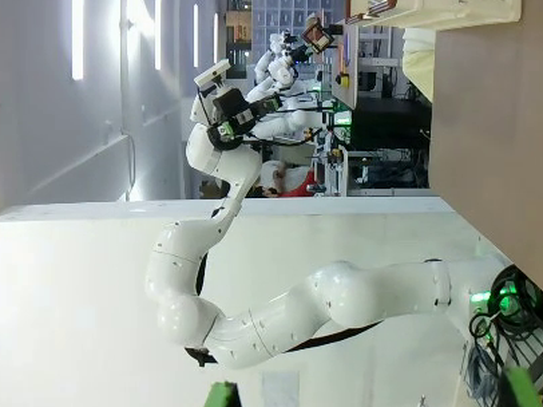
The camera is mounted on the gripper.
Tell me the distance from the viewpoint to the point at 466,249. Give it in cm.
189.4 cm

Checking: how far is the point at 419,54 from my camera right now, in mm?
1304 mm

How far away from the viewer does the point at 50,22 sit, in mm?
2493 mm

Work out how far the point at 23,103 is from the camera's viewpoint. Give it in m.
2.265 m

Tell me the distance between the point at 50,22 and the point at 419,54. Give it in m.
2.178 m

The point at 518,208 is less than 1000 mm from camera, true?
yes

